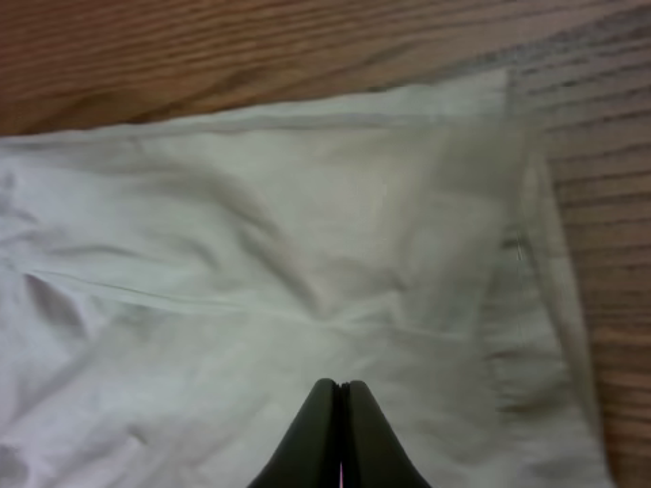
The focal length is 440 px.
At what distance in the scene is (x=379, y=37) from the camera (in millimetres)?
183

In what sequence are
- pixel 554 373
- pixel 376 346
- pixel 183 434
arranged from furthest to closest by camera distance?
1. pixel 183 434
2. pixel 376 346
3. pixel 554 373

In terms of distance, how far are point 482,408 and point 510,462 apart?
0.027m

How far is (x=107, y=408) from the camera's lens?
10.64 inches

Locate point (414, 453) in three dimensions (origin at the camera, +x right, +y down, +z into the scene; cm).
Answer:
(4.2, 9.9, 20.6)

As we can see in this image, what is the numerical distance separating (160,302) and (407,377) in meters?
0.137

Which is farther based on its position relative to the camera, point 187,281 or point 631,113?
point 187,281

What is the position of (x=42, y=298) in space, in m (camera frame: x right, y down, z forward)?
(-0.173, 0.034, 0.273)

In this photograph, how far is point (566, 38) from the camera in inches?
6.26

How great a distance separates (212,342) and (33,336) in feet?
0.436

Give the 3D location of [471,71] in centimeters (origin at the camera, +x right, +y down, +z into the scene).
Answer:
(5.8, -6.9, 17.2)

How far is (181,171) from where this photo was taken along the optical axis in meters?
0.228

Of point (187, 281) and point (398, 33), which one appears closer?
point (398, 33)

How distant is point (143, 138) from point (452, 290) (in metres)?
0.174

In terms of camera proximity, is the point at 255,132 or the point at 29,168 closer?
the point at 255,132

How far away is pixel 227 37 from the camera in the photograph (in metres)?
0.207

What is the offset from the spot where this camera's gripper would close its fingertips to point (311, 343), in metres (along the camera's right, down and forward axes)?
(-0.009, 0.014, 0.121)

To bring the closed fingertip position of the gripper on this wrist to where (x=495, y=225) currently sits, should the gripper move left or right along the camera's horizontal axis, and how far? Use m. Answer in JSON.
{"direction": "right", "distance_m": 0.067}

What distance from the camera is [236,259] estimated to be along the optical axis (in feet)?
0.733

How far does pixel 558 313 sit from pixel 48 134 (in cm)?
28.1

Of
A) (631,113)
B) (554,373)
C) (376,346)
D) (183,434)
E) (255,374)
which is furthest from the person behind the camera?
(183,434)

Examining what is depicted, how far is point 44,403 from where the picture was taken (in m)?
0.289

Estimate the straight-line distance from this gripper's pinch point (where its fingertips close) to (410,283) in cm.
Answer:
10.6

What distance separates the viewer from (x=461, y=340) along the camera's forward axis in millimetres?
190

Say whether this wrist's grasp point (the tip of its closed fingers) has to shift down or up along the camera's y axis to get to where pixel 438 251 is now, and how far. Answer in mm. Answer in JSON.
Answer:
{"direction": "up", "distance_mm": 31}

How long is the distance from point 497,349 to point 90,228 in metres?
0.223

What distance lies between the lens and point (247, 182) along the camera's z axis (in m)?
0.215
